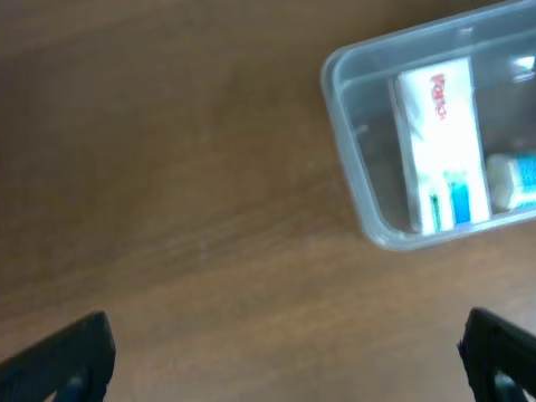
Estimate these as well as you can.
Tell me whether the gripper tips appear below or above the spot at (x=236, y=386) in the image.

above

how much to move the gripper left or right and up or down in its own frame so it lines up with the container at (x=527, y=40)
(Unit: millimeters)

right: 174 mm, then up: 63 mm

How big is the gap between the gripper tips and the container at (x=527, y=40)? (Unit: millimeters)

286 mm

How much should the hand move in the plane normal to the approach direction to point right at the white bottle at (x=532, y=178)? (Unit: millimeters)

right: 174 mm, then down: 27 mm

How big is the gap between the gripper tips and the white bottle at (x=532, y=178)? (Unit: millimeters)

245 mm

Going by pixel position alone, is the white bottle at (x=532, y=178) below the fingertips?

no

